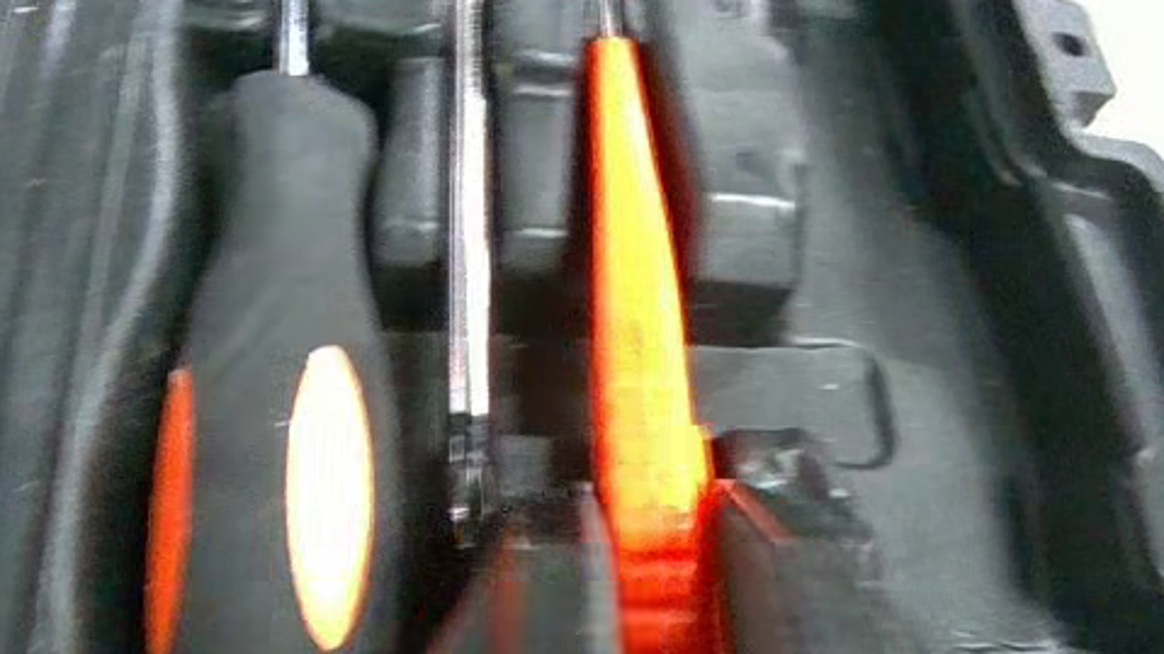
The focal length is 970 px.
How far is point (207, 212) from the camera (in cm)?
11.3
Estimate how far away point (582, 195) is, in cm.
12.6
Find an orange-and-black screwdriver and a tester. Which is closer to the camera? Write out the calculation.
Orange-and-black screwdriver: pixel (278, 540), depth ≈ 8.8 cm
Tester: pixel (630, 295), depth ≈ 11.2 cm
Comparison: 8.8 < 11.2
Answer: orange-and-black screwdriver
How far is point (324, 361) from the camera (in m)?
0.097
